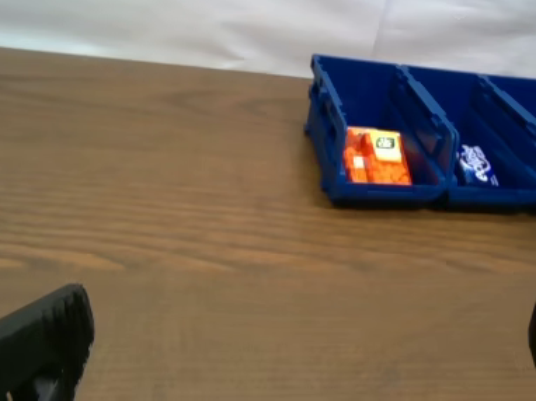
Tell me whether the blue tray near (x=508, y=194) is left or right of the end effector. right
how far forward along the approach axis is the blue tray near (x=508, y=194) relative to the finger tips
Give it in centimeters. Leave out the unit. 28.3
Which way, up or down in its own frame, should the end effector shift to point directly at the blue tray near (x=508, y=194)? down
